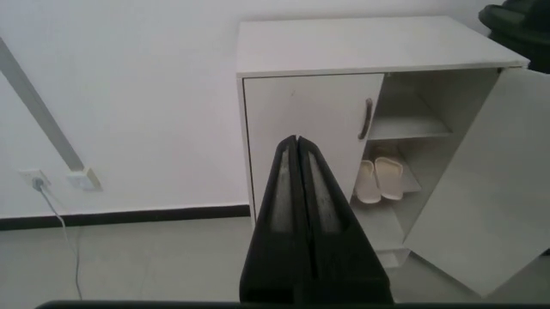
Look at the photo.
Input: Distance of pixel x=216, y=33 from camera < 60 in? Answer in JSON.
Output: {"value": true}
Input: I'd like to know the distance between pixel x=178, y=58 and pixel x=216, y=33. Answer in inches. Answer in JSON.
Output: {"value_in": 4.1}
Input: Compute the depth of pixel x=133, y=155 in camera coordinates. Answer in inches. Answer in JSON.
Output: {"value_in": 32.2}
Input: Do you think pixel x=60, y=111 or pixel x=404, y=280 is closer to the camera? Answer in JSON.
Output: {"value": "pixel x=60, y=111"}
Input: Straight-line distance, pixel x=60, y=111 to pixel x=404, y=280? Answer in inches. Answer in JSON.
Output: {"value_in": 42.5}
